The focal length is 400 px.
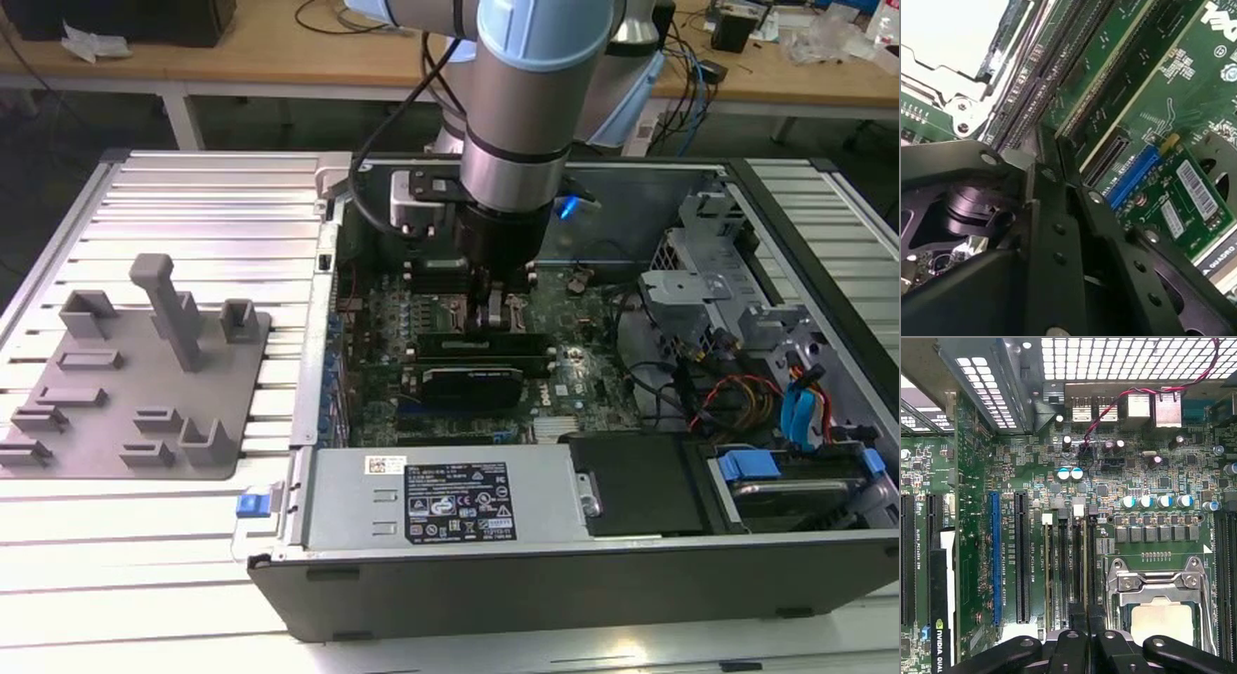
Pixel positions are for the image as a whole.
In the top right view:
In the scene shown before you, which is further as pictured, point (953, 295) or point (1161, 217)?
point (1161, 217)

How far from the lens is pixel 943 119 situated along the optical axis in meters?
0.188

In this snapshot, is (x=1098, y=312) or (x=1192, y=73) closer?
(x=1098, y=312)

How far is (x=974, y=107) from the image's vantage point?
0.183 metres

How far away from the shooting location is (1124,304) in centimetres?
8.8

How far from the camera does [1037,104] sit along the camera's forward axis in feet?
0.610

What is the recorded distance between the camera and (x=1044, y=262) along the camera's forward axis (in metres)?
0.084

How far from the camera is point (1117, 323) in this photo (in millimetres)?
87

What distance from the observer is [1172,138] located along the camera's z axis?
193 mm

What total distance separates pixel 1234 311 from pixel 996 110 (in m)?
0.127

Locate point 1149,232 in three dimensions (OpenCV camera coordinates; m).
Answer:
(0.025, 0.020, 0.127)

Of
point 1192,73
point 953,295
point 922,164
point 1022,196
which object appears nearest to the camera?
point 953,295

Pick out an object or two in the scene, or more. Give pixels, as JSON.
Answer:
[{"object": "long narrow green board", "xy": [1122, 46]}]

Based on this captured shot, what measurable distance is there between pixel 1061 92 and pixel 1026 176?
0.065 meters

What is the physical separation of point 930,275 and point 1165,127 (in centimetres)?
15.7

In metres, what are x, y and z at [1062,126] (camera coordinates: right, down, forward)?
(-0.003, -0.019, 0.179)

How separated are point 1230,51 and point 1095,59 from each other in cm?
6.0

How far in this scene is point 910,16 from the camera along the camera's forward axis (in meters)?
0.155
